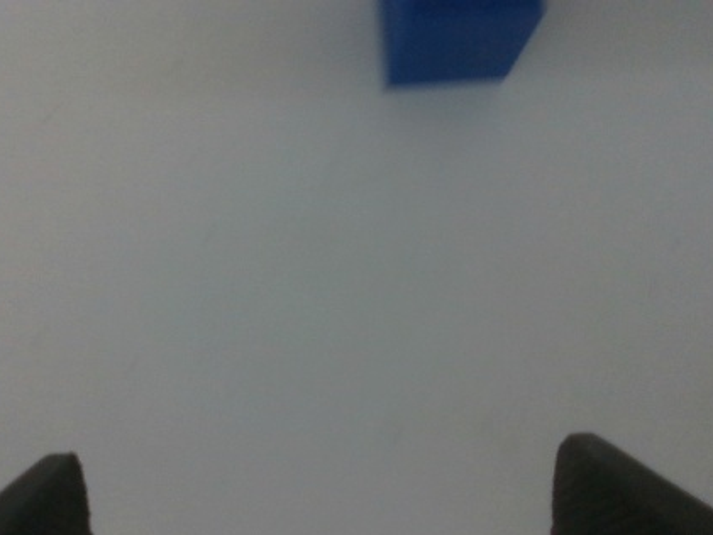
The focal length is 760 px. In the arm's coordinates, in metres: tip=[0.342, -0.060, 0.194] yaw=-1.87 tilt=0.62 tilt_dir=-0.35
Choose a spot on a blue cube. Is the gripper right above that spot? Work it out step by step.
Blue cube: at (451, 39)
Spot straight below the gripper: (312, 493)
Error right in the image: about 0.059 m
Error up in the image: about 0.165 m
Image right, in the arm's axes = (cos(yaw), sin(yaw)) = (cos(-1.87), sin(-1.87)) = (-0.295, -0.956)
Image up, in the arm's axes = (-sin(yaw), cos(yaw)) = (0.956, -0.295)
Move = error right * image right + error up * image up = 0.059 * (-0.295, -0.956) + 0.165 * (0.956, -0.295) = (0.140, -0.105) m
Target = tip + move = (0.342, -0.060) + (0.140, -0.105) = (0.482, -0.165) m
Distance to move = sqrt(0.140^2 + (-0.105)^2) = 0.175 m
Lined up (within 0.02 m)? 0.175 >= 0.02, so no
